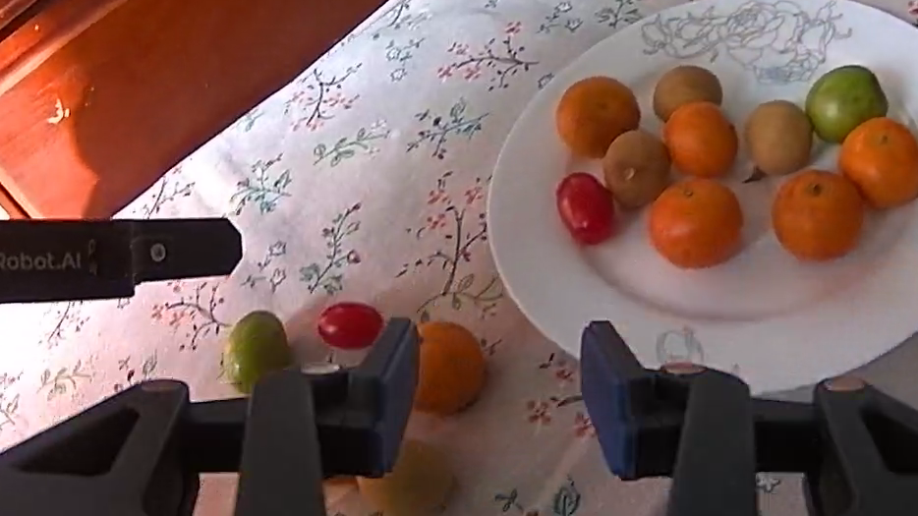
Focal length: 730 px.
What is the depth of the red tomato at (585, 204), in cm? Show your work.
Actual size ≈ 2.9 cm
Endpoints: (574, 172), (598, 243)
Apparent size = √((598 - 574)² + (243 - 172)²) = 75 px
Distance = focal length · actual size / apparent size = 730 · 2.9 / 75 = 28.2 cm
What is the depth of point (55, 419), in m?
0.310
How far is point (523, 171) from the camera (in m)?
0.308
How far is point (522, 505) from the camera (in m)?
0.217
